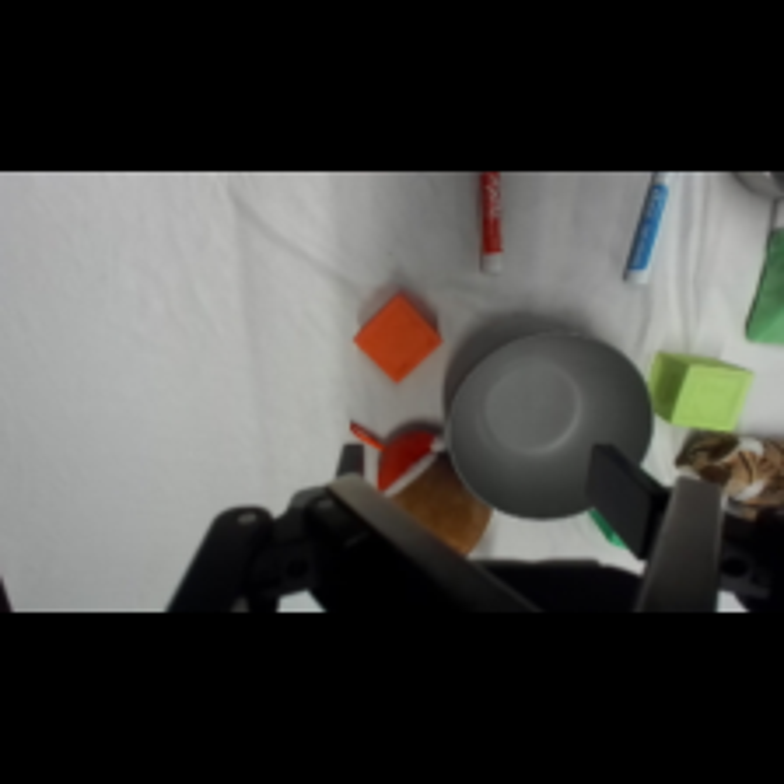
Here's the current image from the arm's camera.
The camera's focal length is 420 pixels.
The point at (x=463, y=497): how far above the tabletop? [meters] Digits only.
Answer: 0.044
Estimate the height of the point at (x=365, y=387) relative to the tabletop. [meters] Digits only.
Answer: 0.000
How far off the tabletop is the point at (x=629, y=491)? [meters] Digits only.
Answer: 0.302
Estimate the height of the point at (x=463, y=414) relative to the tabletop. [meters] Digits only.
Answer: 0.016
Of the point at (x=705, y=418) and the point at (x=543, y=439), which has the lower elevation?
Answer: point at (x=543, y=439)
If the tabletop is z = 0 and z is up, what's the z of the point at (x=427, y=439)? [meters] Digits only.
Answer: 0.016
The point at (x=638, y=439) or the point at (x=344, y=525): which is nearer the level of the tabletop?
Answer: point at (x=638, y=439)
